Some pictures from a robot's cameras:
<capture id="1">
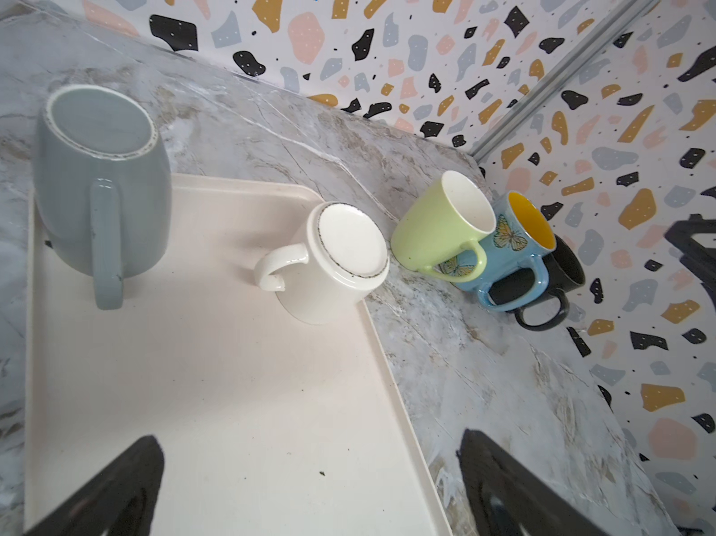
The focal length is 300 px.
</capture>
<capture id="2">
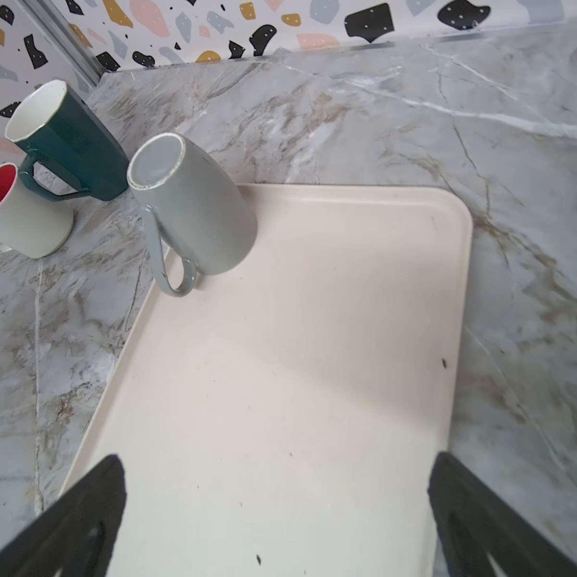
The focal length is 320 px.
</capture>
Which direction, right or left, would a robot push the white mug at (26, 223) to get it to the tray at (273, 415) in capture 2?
right
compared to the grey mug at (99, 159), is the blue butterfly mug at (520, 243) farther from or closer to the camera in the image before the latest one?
farther
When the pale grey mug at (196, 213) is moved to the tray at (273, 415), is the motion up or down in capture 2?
down
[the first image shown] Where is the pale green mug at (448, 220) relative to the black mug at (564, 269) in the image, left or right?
left
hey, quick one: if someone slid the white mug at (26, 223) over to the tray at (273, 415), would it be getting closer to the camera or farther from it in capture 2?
closer
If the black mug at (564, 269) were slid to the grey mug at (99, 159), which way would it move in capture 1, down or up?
up
